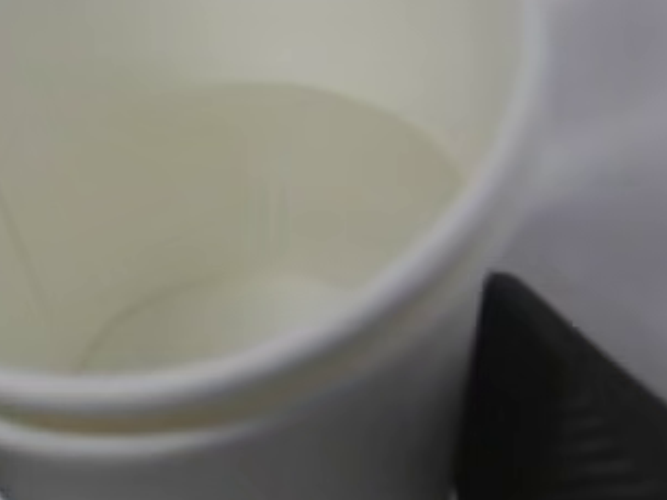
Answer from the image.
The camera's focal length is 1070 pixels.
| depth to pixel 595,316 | 19.0 cm |
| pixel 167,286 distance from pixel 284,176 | 2.7 cm |
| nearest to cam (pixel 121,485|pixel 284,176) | Pixel 121,485 |
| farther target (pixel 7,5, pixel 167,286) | Pixel 167,286 |
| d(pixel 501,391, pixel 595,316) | 8.7 cm |
